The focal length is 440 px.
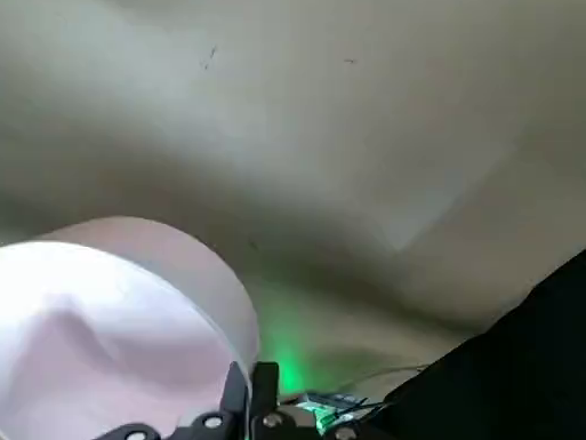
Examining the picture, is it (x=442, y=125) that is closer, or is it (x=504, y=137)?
(x=442, y=125)

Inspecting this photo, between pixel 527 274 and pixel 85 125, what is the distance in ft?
2.038

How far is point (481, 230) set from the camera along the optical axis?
0.547m

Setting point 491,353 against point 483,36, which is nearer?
point 483,36

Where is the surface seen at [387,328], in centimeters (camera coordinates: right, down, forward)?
(14.2, 16.3, 66.6)

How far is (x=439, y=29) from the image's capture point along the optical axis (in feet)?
1.123

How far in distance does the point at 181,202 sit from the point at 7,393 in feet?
0.816

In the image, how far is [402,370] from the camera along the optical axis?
2.620ft

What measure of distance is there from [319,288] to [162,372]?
1.180ft

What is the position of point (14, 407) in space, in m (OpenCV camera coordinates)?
(-0.109, 0.073, 0.168)

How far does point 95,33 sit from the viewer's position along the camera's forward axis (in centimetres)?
28.3

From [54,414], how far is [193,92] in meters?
0.233

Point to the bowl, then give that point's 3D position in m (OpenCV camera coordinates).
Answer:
(87, 334), at (-0.093, 0.052, 0.196)

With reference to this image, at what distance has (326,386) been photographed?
30.10 inches

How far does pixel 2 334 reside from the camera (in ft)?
0.542

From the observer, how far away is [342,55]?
338mm

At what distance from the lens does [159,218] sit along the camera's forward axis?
1.337 ft

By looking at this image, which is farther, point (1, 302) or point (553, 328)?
point (553, 328)
